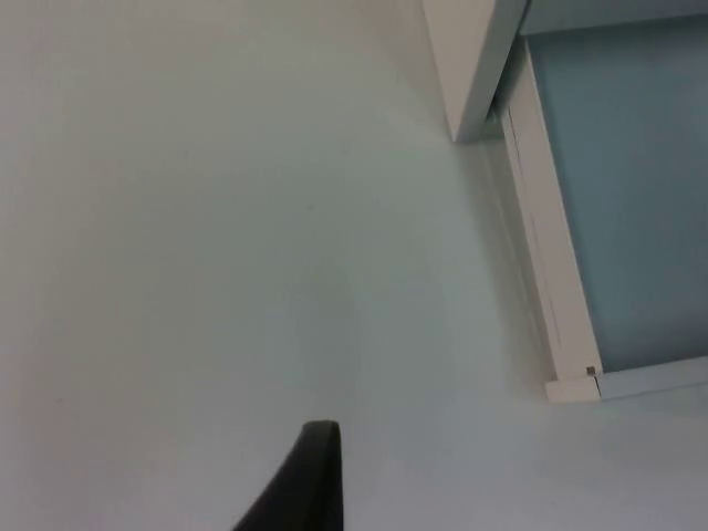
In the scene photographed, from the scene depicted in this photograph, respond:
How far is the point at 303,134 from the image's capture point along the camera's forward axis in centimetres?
43.0

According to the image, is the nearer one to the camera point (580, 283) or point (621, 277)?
point (580, 283)

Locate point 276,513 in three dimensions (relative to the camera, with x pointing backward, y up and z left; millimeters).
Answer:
(-87, -30, 10)

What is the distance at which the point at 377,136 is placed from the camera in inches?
16.92

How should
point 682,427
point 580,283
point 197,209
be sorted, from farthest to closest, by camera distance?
point 197,209
point 682,427
point 580,283

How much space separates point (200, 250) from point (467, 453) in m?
0.191

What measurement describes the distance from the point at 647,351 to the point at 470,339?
0.094 meters

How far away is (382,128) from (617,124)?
139 millimetres

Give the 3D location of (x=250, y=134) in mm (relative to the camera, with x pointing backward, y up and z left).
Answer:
(-430, 91, 68)

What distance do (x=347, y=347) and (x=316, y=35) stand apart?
215 mm

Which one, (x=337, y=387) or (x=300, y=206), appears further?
(x=300, y=206)

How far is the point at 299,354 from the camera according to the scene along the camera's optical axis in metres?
0.382

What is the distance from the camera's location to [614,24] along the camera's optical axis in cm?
33.7

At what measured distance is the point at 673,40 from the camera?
1.168 ft

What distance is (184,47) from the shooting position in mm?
451

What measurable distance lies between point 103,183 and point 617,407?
32.7 cm

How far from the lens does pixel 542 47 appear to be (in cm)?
34.5

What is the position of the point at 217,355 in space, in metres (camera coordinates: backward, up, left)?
(-0.381, -0.044, 0.079)

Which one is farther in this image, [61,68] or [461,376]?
[61,68]

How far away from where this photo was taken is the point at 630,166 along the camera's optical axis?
0.379 metres

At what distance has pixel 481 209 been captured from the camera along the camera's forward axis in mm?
413

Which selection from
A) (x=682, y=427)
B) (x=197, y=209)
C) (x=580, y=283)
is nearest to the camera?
(x=580, y=283)

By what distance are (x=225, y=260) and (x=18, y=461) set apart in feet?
0.500
